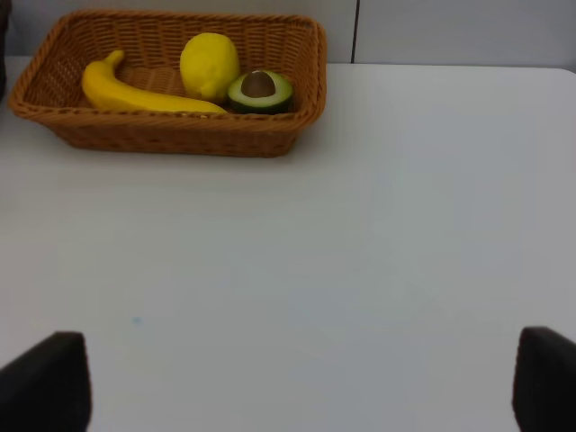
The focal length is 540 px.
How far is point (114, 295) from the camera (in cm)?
43.6
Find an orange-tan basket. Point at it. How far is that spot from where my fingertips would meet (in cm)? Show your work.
Where the fingertips would meet: pixel (307, 358), depth ~ 12.0 cm
Orange-tan basket: pixel (172, 135), depth ~ 51.5 cm
Forward = object depth - fingertip depth = 51.5 - 12.0 = 39.5 cm
Right of the fingertips ~ -11.3 cm
Down from the fingertips ~ -11.0 cm
Distance = sqrt(forward**2 + right**2 + down**2) = sqrt(39.5**2 + (-11.3)**2 + (-11.0)**2) = 42.5 cm
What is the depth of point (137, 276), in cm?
44.8
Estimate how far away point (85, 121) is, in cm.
49.2
